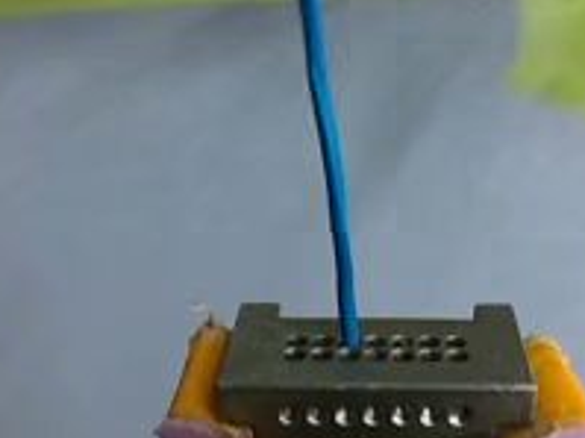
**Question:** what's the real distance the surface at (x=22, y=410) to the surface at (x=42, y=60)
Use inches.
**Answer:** 13.2

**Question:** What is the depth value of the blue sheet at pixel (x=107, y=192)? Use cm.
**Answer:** 66.0

